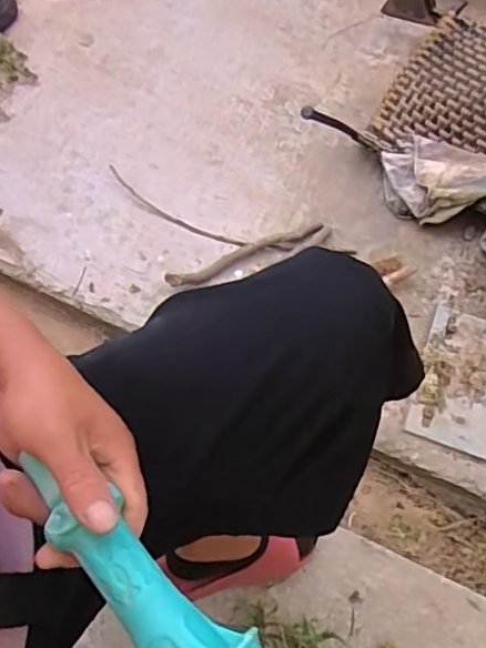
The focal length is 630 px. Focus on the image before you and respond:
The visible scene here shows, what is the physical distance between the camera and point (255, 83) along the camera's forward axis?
135.0 centimetres

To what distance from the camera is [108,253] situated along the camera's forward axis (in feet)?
3.505

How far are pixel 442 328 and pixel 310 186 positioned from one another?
36.9 centimetres

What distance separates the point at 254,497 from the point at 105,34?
1.287m

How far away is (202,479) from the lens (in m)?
0.499

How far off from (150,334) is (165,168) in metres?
0.790

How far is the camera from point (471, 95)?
1.118 metres

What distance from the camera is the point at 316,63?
56.24 inches

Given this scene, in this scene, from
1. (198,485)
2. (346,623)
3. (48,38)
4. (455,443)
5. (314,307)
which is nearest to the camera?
(314,307)

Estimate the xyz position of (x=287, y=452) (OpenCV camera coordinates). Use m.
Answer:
(0.035, 0.098, 0.478)

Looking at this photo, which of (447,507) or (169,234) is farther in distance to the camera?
(169,234)

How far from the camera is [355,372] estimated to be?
453 millimetres

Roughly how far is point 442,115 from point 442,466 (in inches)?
25.14

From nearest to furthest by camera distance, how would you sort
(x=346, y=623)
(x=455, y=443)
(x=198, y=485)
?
(x=198, y=485) < (x=346, y=623) < (x=455, y=443)

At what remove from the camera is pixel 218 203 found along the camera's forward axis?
1147 mm

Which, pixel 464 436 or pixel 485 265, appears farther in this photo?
pixel 485 265

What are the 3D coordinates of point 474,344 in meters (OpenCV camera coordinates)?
(0.359, 0.032, 0.961)

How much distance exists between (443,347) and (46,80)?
98.1 cm

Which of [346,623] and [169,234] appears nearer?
[346,623]

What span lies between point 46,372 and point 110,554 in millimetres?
106

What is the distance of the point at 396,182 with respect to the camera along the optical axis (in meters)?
1.116

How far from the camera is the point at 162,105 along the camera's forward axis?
130.5cm

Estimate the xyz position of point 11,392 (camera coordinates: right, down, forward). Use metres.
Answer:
(-0.124, 0.037, 0.347)
